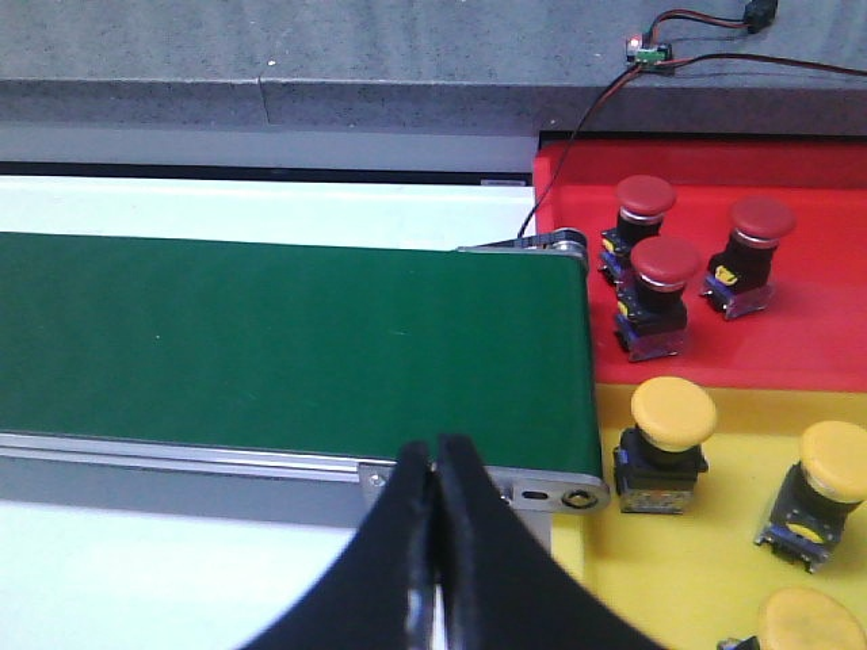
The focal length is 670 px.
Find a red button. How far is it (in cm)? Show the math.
Location: (645, 195)
Endpoints: (617, 195), (675, 195)
Apparent size = 675 - 617 = 58 px
Actual size ~ 3.5 cm
Depth = focal length * actual size / apparent size = 670 * 3.5 / 58 = 40.4 cm
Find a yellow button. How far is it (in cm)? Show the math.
Location: (672, 409)
Endpoints: (649, 381), (700, 442)
Apparent size = sqrt((700 - 649)**2 + (442 - 381)**2) = 80 px
Actual size ~ 3.6 cm
Depth = focal length * actual size / apparent size = 670 * 3.6 / 80 = 30.1 cm
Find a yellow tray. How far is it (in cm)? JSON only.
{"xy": [687, 576], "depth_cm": 32.8}
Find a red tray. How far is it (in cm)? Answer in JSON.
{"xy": [805, 344], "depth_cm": 42.8}
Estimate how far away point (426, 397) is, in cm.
33.0
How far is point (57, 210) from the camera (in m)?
0.567
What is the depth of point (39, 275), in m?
0.404
